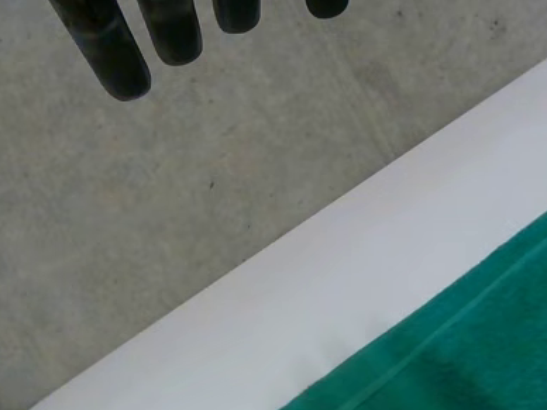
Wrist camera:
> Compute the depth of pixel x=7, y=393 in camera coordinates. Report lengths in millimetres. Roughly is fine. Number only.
669
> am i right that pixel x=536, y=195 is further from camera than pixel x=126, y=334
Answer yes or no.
no
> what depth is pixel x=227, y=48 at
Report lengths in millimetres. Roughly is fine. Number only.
651
